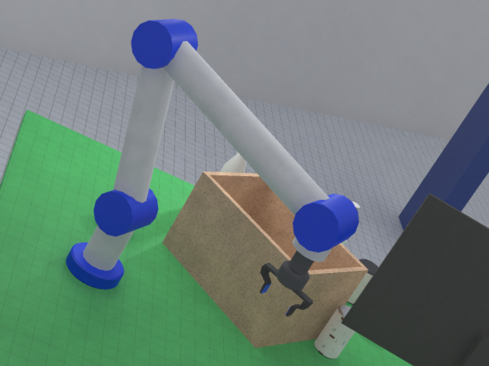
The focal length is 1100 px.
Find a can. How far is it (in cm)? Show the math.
Position in the image: (334, 335)
Edge pixels: (326, 324), (349, 340)
Span in the image = √((349 − 326)² + (340 − 324)²) = 28 px
Real span ≈ 6.5 cm
Depth = focal length × real span ÷ span in the image = 1100 × 6.5 ÷ 28 = 255.4 cm
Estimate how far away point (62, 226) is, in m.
2.546
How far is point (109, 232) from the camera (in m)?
2.346
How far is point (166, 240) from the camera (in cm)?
271.0
